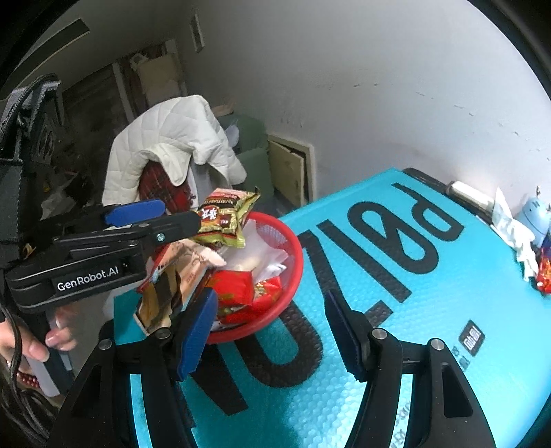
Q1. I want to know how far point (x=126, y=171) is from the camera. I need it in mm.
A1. Approximately 576 mm

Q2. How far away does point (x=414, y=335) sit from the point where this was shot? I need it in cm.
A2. Approximately 17.2 cm

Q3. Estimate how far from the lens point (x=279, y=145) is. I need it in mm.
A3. Approximately 968 mm

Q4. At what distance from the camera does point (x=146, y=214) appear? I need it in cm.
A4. Approximately 16.8 cm

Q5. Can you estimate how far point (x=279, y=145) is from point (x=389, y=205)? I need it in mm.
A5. Approximately 768 mm

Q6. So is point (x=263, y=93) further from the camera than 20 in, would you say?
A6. Yes

